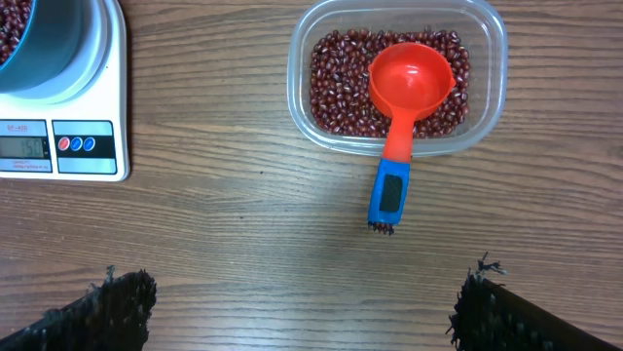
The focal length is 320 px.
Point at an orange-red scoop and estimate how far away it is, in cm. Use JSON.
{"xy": [412, 81], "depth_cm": 27.0}
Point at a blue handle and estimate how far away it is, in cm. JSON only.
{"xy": [384, 211], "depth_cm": 21.9}
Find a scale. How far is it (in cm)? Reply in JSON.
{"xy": [63, 123], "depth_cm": 31.8}
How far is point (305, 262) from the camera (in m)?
0.32
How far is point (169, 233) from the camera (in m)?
0.34
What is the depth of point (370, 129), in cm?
28.4
